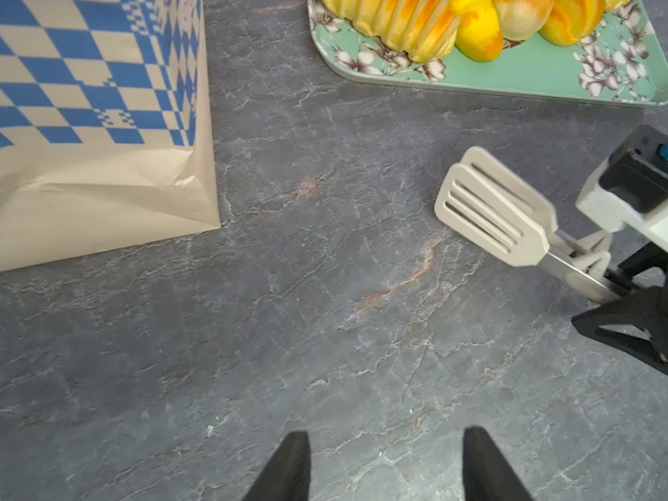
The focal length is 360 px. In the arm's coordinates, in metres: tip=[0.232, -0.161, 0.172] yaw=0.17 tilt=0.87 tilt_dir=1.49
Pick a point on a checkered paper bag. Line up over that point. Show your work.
Checkered paper bag: at (42, 133)
Spot straight below the gripper: (309, 419)
Offset right in the picture ≈ -0.128 m
Offset up in the picture ≈ 0.108 m
Picture right, in the arm's axes = (cos(yaw), sin(yaw)) = (cos(0.17), sin(0.17)) = (0.986, 0.169)
Picture up, in the arm's axes = (-sin(yaw), cos(yaw)) = (-0.169, 0.986)
Move = offset right × picture right + offset up × picture up = -0.128 × (0.986, 0.169) + 0.108 × (-0.169, 0.986) = (-0.144, 0.085) m
Target = tip + move = (0.232, -0.161) + (-0.144, 0.085) = (0.088, -0.076) m
Length of the move = √((-0.144)² + 0.085²) = 0.167 m
Lined up before the move (within 0.02 m)? 0.167 ≥ 0.02, so no
